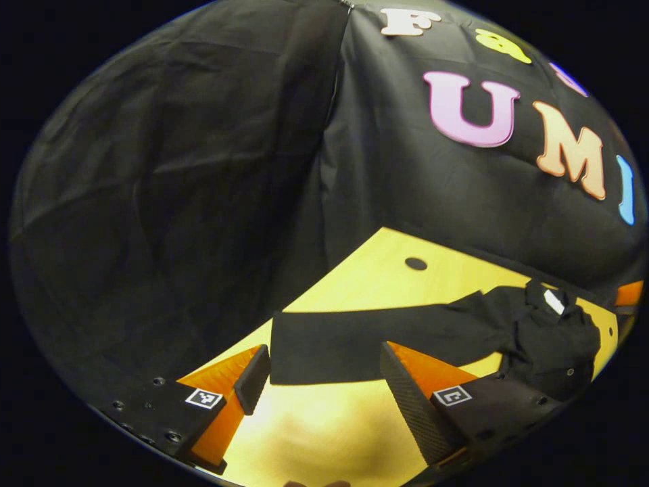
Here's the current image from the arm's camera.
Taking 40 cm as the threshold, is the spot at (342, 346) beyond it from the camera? nope
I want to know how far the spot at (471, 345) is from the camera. 23.3 cm or so.
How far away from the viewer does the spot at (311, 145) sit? The spot at (311, 145) sits about 64.5 cm away.
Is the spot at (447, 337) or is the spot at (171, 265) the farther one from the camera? Probably the spot at (171, 265).
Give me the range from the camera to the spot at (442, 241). Its depth is about 64.1 cm.
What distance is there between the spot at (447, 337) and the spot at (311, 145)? That's roughly 69.9 cm.
